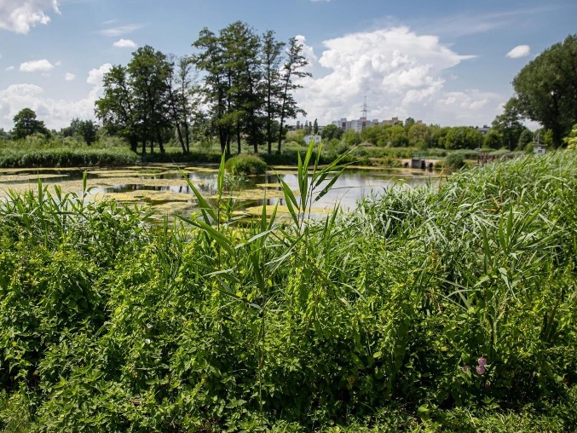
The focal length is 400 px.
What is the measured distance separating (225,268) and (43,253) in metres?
1.36

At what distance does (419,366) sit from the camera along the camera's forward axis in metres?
2.48

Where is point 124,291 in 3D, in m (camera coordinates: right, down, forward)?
(-1.00, 0.46, 2.35)

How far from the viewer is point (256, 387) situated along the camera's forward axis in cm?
215

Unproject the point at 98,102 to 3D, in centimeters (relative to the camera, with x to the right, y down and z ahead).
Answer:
(-1798, -1075, 3624)

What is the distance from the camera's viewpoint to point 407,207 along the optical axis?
168 inches

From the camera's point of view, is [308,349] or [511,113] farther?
[511,113]

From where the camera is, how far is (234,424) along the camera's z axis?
79.6 inches

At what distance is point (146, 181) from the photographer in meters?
16.9

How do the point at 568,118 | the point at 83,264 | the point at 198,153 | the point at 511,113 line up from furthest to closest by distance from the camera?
the point at 511,113 > the point at 568,118 > the point at 198,153 > the point at 83,264

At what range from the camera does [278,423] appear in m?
2.04

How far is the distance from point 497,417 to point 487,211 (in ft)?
8.62

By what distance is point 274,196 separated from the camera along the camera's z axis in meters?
13.5

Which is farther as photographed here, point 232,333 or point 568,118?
point 568,118

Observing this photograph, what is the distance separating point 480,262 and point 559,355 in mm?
731

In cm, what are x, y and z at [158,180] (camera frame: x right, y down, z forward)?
(-596, -166, 1779)

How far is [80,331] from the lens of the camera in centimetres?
250

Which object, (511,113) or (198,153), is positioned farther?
(511,113)

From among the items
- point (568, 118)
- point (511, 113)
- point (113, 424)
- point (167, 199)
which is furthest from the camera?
point (511, 113)

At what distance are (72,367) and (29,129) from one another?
214ft

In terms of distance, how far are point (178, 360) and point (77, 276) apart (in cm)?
104

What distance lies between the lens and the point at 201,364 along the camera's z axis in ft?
6.82

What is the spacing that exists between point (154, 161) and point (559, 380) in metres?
33.1
